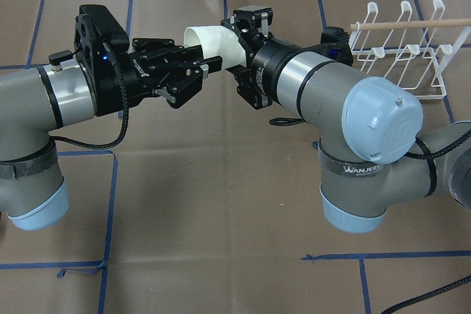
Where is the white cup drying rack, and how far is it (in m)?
(434, 67), 0.927 m
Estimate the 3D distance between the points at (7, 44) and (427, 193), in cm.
101.3
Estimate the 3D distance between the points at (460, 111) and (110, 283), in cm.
81.5
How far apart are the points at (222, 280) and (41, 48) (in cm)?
72.5
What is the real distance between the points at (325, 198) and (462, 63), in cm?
68.1
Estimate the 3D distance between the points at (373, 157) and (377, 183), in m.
0.065
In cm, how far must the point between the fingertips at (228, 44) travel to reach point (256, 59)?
13.7
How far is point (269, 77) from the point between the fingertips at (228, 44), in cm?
17.2
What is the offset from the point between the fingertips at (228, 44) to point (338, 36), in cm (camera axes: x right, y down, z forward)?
14.0, 1.9, -11.2
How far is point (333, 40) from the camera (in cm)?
51.9
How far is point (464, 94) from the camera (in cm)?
90.6
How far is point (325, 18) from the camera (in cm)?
101.2
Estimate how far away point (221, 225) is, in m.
0.816
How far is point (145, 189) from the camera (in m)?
0.857
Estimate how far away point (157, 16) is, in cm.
104.4
